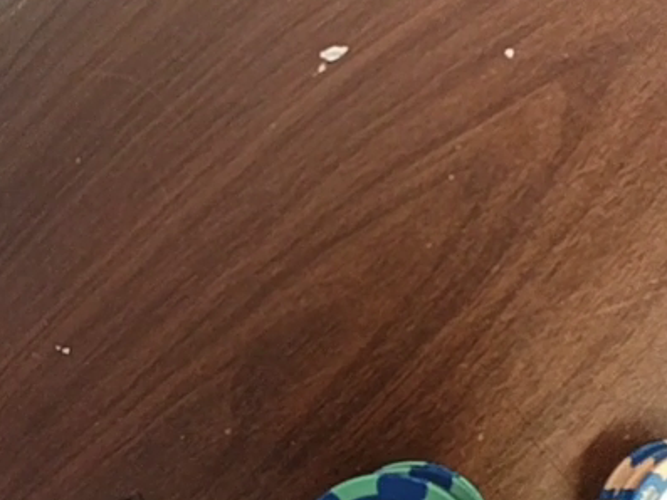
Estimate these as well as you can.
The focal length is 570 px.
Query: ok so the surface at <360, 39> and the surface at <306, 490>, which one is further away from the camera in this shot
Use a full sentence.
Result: Of the surface at <360, 39> and the surface at <306, 490>, the camera is farther from the surface at <360, 39>.
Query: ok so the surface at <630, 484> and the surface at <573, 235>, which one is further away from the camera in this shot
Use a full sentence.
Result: Of the surface at <630, 484> and the surface at <573, 235>, the camera is farther from the surface at <573, 235>.
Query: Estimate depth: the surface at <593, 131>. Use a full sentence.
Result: From where the picture was taken, the surface at <593, 131> is about 15.0 cm away.
